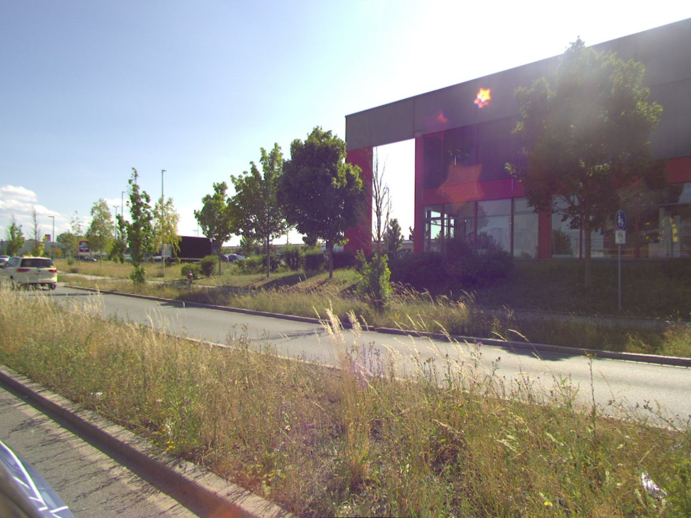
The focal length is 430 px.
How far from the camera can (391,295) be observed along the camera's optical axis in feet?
41.1

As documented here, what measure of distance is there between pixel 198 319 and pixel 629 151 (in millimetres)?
16391

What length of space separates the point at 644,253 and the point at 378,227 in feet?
57.9

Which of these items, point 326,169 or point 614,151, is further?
point 326,169

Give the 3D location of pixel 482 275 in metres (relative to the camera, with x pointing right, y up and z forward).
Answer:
(6.50, -0.76, 20.10)

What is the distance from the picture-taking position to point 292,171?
2225 cm

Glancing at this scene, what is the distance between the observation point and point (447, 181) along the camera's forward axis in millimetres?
26396

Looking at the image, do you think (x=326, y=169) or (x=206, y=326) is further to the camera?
(x=326, y=169)

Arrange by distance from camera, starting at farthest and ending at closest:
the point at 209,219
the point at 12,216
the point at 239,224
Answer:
the point at 12,216
the point at 209,219
the point at 239,224

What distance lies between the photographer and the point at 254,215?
1047 inches

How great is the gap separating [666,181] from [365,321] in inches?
457

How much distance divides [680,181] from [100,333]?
22627mm

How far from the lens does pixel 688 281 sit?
14877 mm

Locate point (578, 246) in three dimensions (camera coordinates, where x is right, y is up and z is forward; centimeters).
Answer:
(1315, 68, 2376)

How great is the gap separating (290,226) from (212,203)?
7.49m

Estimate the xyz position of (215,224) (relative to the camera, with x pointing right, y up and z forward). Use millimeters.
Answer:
(-8665, 2221, 29216)

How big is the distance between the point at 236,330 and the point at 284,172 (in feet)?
46.2

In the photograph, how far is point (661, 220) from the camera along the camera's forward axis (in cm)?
1983

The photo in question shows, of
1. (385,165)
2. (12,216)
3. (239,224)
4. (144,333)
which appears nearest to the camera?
(144,333)

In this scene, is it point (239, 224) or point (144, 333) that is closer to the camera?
point (144, 333)

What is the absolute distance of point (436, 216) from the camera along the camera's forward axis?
3334 centimetres

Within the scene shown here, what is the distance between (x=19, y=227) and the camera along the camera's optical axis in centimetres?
4272

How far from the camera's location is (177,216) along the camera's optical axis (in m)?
37.2
